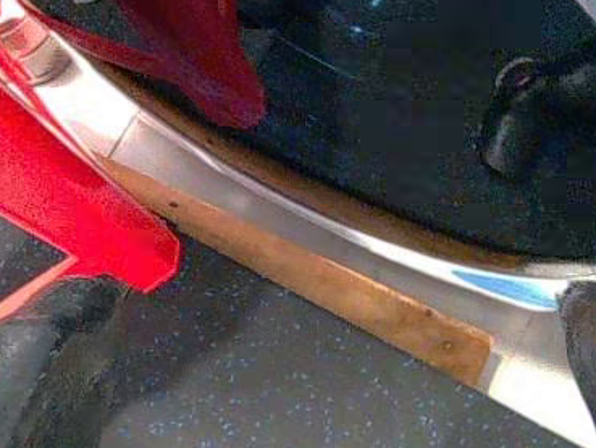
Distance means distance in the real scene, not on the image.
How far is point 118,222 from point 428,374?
319 millimetres

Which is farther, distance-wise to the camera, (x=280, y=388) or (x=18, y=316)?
(x=280, y=388)

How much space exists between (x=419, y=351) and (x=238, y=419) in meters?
0.20

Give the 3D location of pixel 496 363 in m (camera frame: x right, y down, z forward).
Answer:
(0.233, 0.165, 0.778)

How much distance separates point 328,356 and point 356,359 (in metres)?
0.03

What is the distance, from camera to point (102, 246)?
52.3 centimetres

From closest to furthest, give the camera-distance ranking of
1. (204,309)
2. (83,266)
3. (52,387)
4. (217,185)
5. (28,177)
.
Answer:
(52,387), (28,177), (83,266), (204,309), (217,185)

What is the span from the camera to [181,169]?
0.85 m

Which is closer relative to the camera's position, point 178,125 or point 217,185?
point 178,125

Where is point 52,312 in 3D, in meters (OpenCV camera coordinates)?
(-0.029, 0.010, 0.072)

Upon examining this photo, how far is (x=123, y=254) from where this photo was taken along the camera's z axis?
0.56 m

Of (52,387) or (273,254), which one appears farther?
(273,254)

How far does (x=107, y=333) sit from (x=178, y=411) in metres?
0.56

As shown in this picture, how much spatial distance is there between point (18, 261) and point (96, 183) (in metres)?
0.23

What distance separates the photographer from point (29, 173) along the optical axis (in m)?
0.41

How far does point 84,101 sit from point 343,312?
18.61 inches

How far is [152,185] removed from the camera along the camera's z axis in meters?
0.74

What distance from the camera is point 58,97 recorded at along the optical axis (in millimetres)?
885

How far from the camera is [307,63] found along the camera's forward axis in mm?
619

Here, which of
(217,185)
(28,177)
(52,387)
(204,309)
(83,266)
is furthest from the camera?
(217,185)

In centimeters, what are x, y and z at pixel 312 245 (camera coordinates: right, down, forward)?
(1.6, 2.5, 75.4)

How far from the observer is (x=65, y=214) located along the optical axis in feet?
1.53

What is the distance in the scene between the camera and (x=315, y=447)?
23.58 inches
